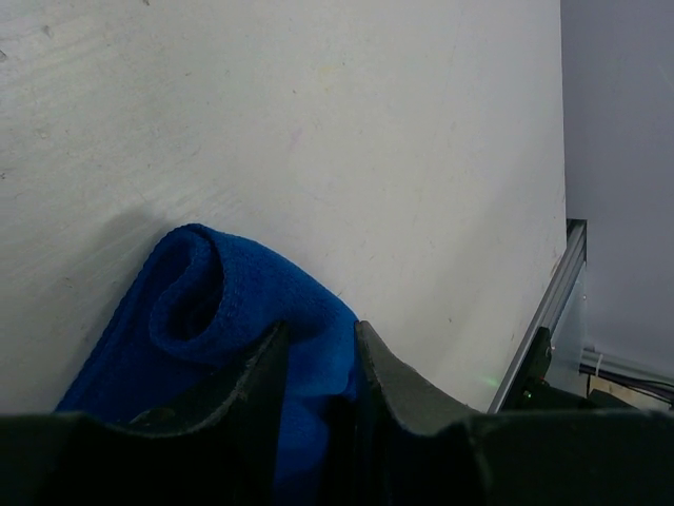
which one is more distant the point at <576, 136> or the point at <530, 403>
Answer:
The point at <576, 136> is further away.
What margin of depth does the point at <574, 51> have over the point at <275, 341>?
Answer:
It's 352 mm deeper.
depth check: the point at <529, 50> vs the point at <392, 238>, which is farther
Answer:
The point at <529, 50> is more distant.
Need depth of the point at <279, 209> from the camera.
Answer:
Its depth is about 179 mm.
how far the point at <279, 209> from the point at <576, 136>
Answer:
roughly 505 mm
